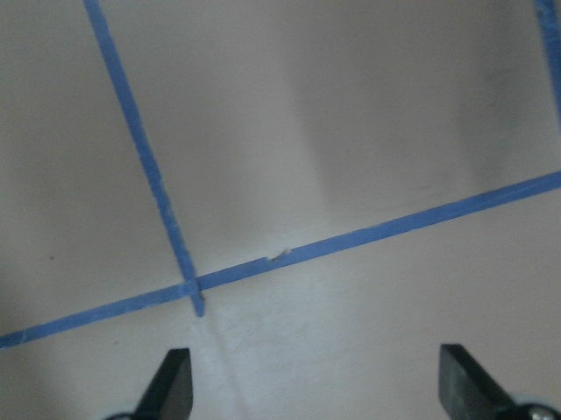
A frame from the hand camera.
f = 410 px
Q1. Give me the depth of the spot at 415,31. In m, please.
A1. ~0.230 meters.

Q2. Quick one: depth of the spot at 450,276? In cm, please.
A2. ~25.6 centimeters.

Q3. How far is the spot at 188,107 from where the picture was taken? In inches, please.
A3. ~9.9 inches.

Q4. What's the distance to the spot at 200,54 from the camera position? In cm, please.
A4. ~24.5 centimeters.

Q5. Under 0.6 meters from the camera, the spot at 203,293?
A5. Yes.

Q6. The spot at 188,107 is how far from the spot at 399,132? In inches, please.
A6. ~5.1 inches.

